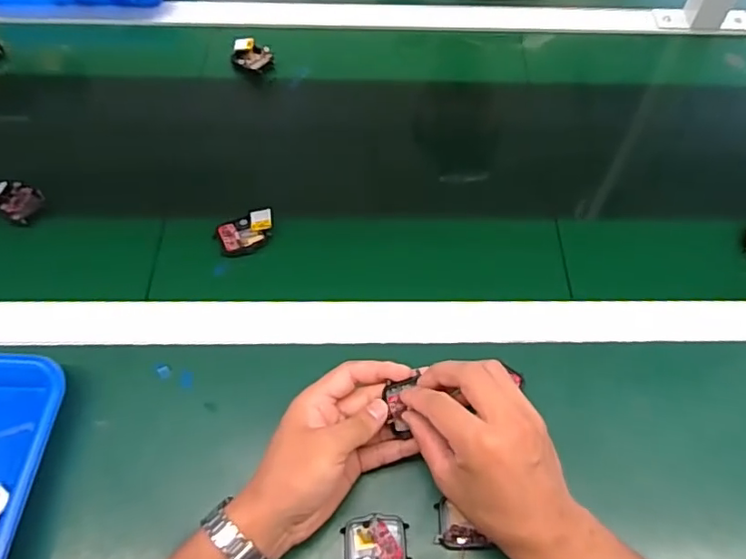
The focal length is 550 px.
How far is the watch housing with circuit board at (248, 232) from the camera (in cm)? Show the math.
Opposite edges: (218, 241), (273, 222)
True size: about 5.5 cm
Size in pixels = sqrt((273 - 218)^2 + (241 - 222)^2) = 58 px
Distance from the camera = focal length * true size / size in pixels = 550 * 5.5 / 58 = 52.2 cm
